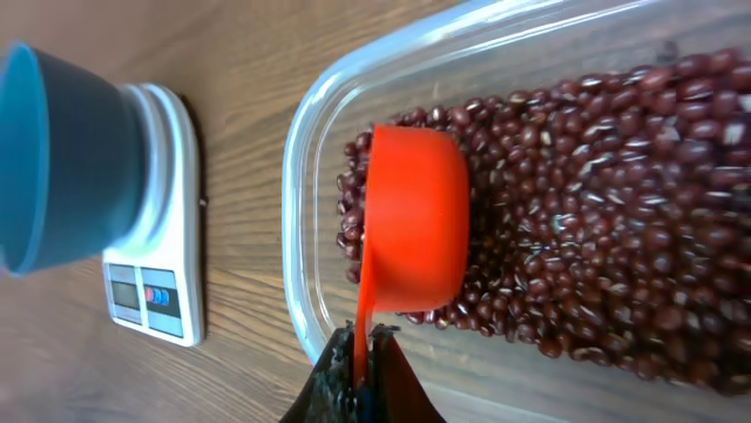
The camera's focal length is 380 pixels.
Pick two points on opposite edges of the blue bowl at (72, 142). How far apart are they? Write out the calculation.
Physical span: about 13.9 cm
Edges: (72, 65), (72, 261)
Span in pixels = 261 - 65 = 196 px
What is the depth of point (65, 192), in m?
0.237
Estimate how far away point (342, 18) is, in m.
0.229
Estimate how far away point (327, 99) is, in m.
0.135
